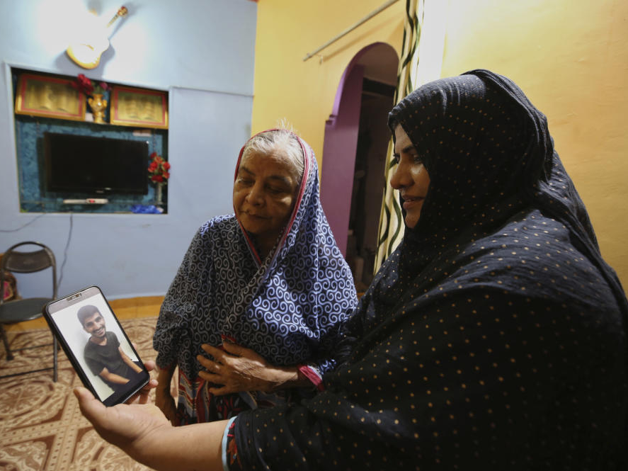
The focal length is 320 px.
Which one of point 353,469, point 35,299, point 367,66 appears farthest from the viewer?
point 367,66

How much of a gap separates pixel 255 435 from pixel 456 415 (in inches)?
13.7

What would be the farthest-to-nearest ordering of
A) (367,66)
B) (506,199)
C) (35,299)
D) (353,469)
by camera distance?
(367,66) > (35,299) > (506,199) > (353,469)

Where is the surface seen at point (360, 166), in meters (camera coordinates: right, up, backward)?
(0.74, 1.12, -5.20)

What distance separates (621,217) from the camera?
103cm

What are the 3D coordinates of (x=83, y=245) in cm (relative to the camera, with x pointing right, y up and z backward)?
(-237, -10, -324)

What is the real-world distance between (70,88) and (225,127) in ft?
4.91

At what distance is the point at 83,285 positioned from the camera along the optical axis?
10.9 feet

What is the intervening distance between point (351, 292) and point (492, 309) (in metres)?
0.54

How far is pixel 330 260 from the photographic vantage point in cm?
94

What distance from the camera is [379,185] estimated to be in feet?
16.6

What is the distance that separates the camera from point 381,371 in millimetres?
536

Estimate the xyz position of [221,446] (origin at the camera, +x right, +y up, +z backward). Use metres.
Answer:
(-0.17, -0.39, -0.59)

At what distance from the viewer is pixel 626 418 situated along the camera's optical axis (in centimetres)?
48

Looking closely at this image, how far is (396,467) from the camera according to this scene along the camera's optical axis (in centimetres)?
50

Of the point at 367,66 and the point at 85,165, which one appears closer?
the point at 85,165

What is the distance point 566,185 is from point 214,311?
0.88 m

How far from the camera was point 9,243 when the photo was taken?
2.98 metres

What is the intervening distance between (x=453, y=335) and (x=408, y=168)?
378 mm

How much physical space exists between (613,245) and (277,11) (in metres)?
3.54

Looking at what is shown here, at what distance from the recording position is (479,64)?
150 centimetres

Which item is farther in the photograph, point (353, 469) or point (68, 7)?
point (68, 7)

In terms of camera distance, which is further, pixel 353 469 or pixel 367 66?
pixel 367 66
